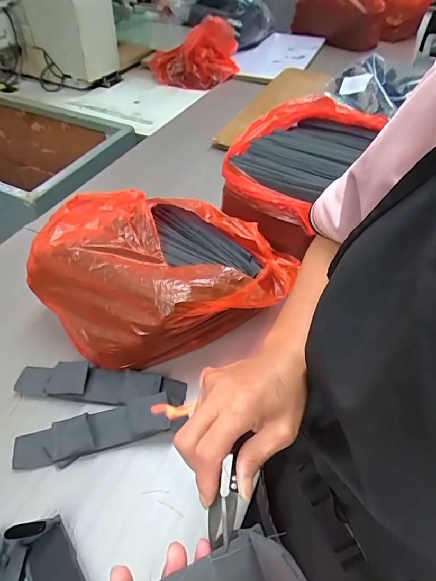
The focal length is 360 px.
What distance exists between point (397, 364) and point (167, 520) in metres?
0.360

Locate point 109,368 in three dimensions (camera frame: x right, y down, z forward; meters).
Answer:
(-0.151, 0.109, 0.506)

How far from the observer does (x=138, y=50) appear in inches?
49.49

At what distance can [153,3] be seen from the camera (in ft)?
4.202

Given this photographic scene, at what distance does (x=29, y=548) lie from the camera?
379 millimetres

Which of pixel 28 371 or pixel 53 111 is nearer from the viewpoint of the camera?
pixel 28 371

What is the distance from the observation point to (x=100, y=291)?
45.9 centimetres

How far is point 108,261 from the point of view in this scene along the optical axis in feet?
1.535

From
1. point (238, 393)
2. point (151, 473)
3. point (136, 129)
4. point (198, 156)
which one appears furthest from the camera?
point (136, 129)

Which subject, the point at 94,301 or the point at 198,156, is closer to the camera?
the point at 94,301

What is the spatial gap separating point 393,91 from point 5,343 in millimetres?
1167

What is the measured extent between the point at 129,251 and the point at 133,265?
26mm

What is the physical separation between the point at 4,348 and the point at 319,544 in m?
0.499

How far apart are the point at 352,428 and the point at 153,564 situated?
1.025ft

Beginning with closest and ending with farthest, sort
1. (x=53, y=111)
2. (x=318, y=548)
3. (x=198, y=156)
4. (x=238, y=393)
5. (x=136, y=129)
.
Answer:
(x=238, y=393) → (x=318, y=548) → (x=198, y=156) → (x=136, y=129) → (x=53, y=111)

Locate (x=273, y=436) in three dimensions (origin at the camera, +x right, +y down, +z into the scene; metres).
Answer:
(0.039, 0.101, 0.252)

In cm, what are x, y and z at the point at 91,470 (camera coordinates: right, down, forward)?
(-15.5, 22.0, 44.4)

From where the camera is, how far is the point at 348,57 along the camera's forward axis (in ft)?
4.862

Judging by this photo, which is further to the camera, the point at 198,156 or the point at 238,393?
the point at 198,156

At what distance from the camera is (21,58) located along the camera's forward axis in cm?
171.6

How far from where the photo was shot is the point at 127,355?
1.564ft

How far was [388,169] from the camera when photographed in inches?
9.90

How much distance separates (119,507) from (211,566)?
0.242 m
